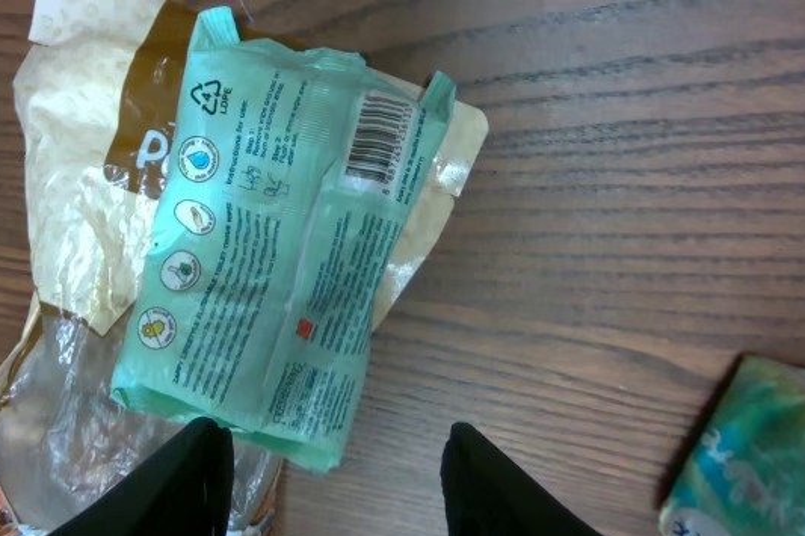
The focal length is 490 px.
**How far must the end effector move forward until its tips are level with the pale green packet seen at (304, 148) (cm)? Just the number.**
6.6

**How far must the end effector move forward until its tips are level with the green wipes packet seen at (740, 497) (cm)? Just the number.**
3.1

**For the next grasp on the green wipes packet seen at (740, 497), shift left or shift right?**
right

